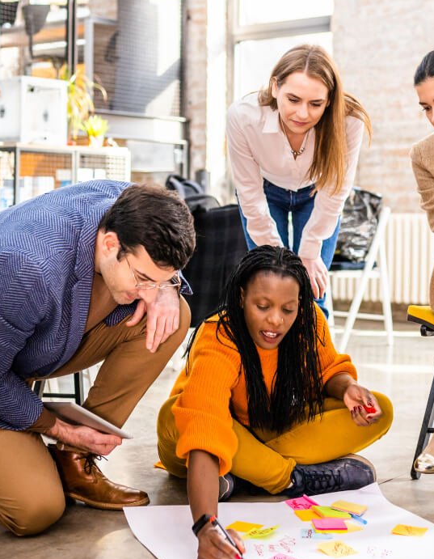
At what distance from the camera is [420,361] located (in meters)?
4.71

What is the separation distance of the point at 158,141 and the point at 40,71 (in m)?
1.07

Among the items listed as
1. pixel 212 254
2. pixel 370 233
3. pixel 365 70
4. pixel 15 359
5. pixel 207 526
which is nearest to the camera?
pixel 207 526

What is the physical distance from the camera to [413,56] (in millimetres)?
6213

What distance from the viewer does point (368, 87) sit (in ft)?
21.2

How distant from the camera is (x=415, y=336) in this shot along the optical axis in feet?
18.6

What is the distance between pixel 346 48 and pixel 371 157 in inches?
31.7

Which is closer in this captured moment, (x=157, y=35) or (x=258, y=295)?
(x=258, y=295)

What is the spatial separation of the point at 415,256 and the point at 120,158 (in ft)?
7.18

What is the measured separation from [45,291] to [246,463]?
2.20 feet

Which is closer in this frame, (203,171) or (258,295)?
(258,295)

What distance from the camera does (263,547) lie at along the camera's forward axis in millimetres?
1943

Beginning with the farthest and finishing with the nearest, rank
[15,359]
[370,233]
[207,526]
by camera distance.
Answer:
[370,233], [15,359], [207,526]

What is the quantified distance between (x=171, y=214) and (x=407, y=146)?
4.63m

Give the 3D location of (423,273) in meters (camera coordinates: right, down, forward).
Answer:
(1.39, -0.04, 6.19)

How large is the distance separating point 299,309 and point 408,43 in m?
4.40

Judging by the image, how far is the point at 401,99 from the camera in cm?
629

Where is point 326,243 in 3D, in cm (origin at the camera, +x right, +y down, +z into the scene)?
(35, -11, 294)

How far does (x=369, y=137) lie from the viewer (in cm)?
283

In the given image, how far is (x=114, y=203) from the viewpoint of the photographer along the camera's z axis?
82.4 inches

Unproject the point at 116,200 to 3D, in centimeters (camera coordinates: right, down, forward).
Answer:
(-22, -18, 209)

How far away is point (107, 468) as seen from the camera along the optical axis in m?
2.70
